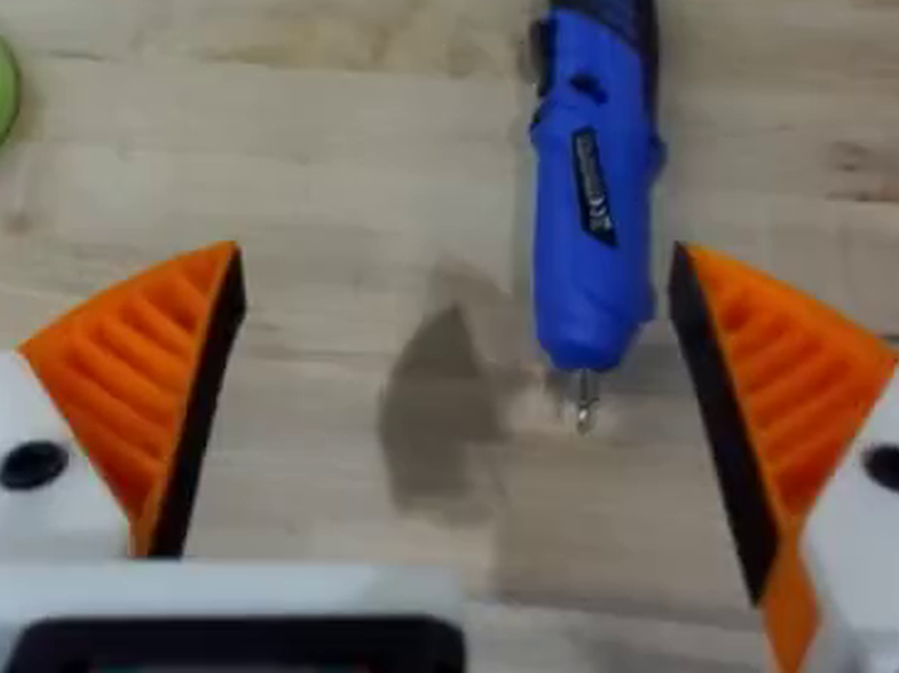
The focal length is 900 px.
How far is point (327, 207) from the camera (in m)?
0.411
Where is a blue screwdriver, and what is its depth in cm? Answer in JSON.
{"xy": [593, 35], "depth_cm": 38.0}
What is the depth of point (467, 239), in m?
0.404
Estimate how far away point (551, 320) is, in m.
0.356
